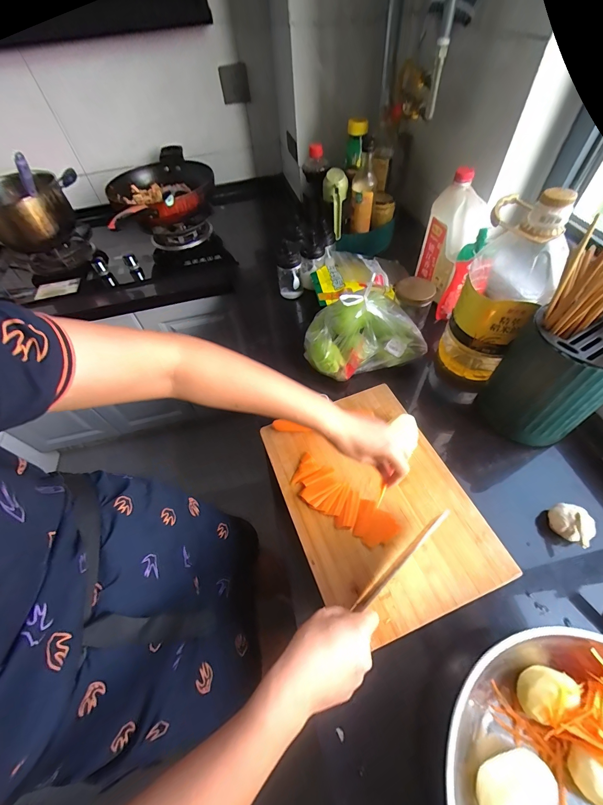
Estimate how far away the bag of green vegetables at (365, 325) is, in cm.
64.9
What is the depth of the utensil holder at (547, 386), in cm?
51.1
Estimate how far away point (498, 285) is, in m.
0.512
